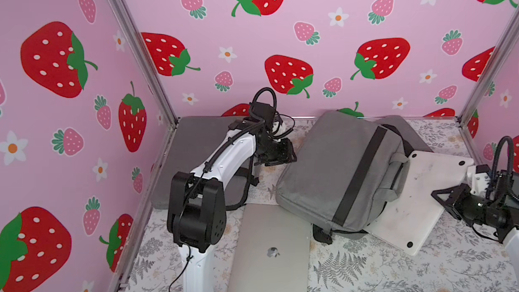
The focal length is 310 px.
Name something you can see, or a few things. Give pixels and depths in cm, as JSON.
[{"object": "silver laptop", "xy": [269, 269], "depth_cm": 87.2}]
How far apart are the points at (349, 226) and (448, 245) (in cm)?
30.7
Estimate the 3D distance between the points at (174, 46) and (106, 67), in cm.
25.7
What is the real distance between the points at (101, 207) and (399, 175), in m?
0.854
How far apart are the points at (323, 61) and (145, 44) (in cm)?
60.0
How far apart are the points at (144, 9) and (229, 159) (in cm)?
63.9
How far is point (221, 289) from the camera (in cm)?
83.4
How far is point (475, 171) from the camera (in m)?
0.759
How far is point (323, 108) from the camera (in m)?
1.231
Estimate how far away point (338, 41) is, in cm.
102.2
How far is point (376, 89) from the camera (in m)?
1.166
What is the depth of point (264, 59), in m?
1.068
